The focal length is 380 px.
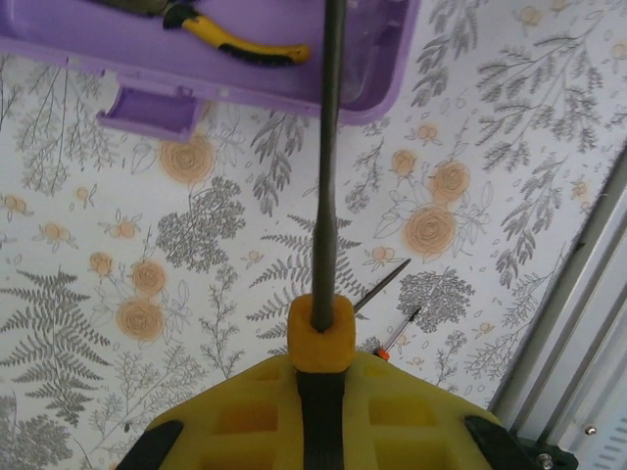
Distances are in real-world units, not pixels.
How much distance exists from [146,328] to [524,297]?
32.1 cm

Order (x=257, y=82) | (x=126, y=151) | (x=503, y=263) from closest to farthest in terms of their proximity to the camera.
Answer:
(x=257, y=82) < (x=126, y=151) < (x=503, y=263)

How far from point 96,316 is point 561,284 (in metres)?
0.39

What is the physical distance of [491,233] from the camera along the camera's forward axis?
299 mm

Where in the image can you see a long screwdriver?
(328, 176)

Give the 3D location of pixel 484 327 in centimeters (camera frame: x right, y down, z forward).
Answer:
(14.2, 7.8, 32.3)

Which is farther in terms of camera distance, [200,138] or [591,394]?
[591,394]

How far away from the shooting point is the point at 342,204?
29.4 cm

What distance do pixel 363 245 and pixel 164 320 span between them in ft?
0.59

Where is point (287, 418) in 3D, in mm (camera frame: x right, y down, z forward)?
(-5, 31, 64)

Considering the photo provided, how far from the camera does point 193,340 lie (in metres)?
0.33

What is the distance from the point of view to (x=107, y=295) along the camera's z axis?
318 mm

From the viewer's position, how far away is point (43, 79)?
0.886 feet

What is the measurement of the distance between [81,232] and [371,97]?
0.25 metres

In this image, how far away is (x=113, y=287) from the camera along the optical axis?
0.32 m

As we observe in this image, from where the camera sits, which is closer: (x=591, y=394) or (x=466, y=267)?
(x=466, y=267)

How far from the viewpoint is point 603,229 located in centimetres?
29.1

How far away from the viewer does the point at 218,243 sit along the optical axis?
0.997ft
